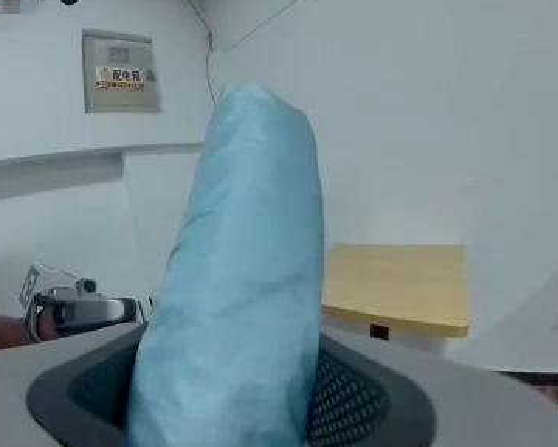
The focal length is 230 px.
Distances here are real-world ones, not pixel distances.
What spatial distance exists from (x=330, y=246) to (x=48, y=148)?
1.553 metres

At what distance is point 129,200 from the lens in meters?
1.133

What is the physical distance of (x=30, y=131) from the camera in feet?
2.142

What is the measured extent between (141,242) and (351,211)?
1.150m

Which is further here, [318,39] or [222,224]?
[318,39]

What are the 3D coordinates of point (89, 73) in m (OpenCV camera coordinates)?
(-0.995, -0.825, 0.867)

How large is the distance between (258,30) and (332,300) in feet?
5.087

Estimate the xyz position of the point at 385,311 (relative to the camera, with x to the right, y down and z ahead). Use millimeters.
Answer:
(293, 236, 615)

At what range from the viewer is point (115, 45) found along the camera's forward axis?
3.145ft

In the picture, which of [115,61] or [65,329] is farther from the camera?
[115,61]

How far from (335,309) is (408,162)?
2.451ft

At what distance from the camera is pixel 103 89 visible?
3.079 ft

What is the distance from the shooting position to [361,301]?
0.682 m

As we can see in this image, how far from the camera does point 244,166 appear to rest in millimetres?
91

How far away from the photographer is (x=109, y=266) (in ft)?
3.494

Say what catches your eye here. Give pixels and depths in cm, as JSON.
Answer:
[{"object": "framed wall sign", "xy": [120, 70], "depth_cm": 100.0}]

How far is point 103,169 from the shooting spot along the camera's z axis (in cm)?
103.4

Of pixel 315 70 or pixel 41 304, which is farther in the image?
pixel 315 70
